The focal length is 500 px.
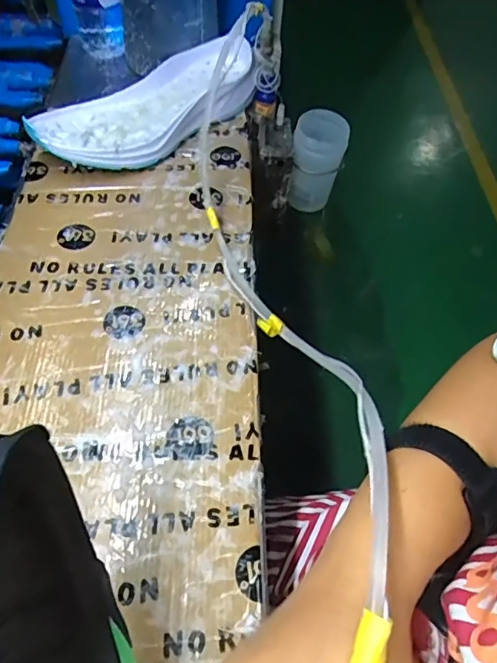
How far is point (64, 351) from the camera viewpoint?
1.318 ft

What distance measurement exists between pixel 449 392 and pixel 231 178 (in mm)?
331

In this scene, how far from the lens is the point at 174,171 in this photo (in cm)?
53.4

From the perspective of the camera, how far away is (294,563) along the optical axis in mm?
444

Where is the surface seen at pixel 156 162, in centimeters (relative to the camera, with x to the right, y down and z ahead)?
(-9.7, -17.9, 52.8)

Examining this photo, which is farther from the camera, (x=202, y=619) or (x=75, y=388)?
(x=75, y=388)

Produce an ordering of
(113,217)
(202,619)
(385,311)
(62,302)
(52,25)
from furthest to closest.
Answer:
(385,311)
(52,25)
(113,217)
(62,302)
(202,619)

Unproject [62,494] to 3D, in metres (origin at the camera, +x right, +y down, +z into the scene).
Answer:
(-0.082, 0.072, 0.221)

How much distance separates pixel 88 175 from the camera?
51.8 centimetres

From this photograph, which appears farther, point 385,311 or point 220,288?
point 385,311

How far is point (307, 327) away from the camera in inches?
56.06

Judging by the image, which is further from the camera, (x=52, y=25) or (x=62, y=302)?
(x=52, y=25)

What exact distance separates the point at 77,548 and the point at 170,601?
113 mm

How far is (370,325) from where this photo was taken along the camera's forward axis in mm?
2162

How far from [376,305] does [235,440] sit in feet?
6.03

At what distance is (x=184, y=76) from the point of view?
578 mm

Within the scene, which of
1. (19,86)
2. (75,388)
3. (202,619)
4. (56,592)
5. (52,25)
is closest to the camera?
(56,592)

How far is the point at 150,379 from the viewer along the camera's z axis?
15.38 inches

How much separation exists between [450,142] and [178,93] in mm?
1987

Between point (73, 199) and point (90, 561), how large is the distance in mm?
376

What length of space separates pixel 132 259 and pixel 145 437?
0.570ft

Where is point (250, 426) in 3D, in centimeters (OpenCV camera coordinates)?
(0.1, 7.1, 37.3)

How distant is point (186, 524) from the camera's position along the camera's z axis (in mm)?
334
